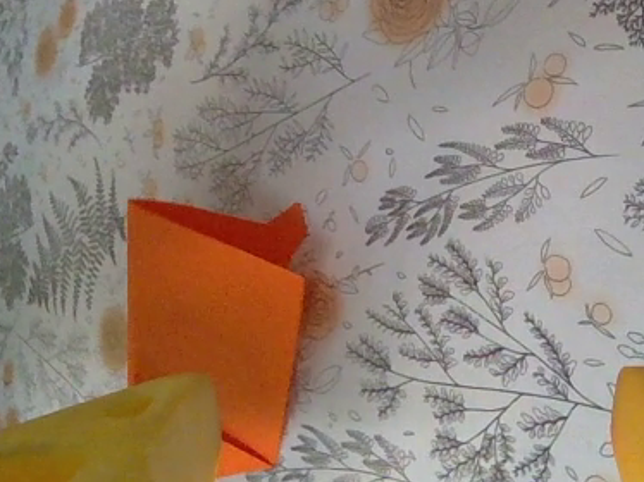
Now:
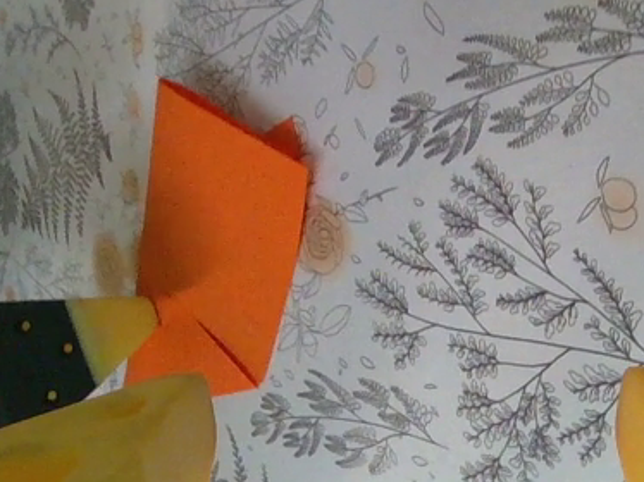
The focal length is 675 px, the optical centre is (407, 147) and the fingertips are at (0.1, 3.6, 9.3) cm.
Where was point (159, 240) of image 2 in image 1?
[163, 317]
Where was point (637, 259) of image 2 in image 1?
[572, 318]
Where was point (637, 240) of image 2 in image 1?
[572, 303]
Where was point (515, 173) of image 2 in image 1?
[479, 251]
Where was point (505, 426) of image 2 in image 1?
[470, 463]
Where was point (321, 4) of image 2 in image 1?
[324, 112]
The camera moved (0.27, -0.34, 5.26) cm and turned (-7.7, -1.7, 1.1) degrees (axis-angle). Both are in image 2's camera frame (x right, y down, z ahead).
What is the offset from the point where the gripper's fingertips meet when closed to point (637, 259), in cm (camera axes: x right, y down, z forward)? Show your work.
Match in image 1: (572, 318)
Lens distortion: small
Without the rotation = (572, 318) rotated by (7.7, 1.7, -1.1) degrees = (591, 222)
Disparity in x = 591 - 637 = -46 px
Pixels from centre = 591 - 407 = 184 px
Depth = (focal length · move right - pixels from centre · move ahead) / disparity = (675 · 0.27 - 184 · 5.26) / (-46) = (182.25 - 967.84) / (-46) = -785.59 / (-46) = 17.1 cm
Right of the camera = (x - centre x) · depth / focal length = (637 - 407) · 17.1 / 675 = 5.8 cm
Down from the camera = (y - centre y) · depth / focal length = (259 - 147) · 17.1 / 675 = 2.8 cm
From the fingertips = (right, down, depth) - fingertips = (5.8, 2.8, 17.1) - (0.1, 3.6, 9.3) = (5.7, -0.8, 7.8) cm
Would the fingertips close on that exact spot? no
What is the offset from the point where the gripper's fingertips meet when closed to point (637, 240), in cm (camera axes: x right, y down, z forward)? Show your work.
Match in image 1: (572, 303)
Lens distortion: small
Without the rotation = (572, 303) rotated by (7.7, 1.7, -1.1) degrees = (592, 207)
Disparity in x = 592 - 637 = -45 px
Pixels from centre = 592 - 407 = 185 px
Depth = (focal length · move right - pixels from centre · move ahead) / disparity = (675 · 0.27 - 185 · 5.26) / (-45) = (182.25 - 973.1) / (-45) = -790.85 / (-45) = 17.6 cm
Right of the camera = (x - centre x) · depth / focal length = (637 - 407) · 17.6 / 675 = 6.0 cm
Down from the camera = (y - centre y) · depth / focal length = (240 - 147) · 17.6 / 675 = 2.4 cm
From the fingertips = (right, down, depth) - fingertips = (6.0, 2.4, 17.6) - (0.1, 3.6, 9.3) = (5.9, -1.2, 8.3) cm
Would the fingertips close on that exact spot? no
